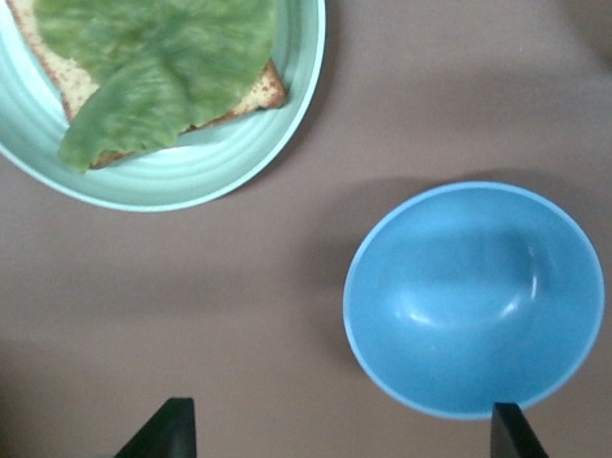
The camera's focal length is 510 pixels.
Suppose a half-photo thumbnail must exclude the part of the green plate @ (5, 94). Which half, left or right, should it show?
right

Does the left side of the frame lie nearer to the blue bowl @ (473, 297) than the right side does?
no

